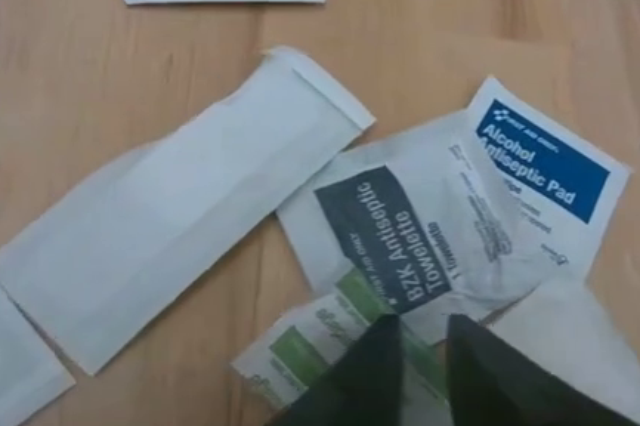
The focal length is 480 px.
> Measure the plain white packet seen at <98, 265> for me, longest side. Answer in cm.
8.5 cm
> how far between the plain white packet seen at <98, 265> and the greenish strip seen at <291, 346>
Answer in cm.
4.3 cm
> How broad is the plain white packet seen at <98, 265> in cm?
3.0 cm
> What's the range from the camera to the plain white packet seen at <98, 265> in cm?
9.8 cm
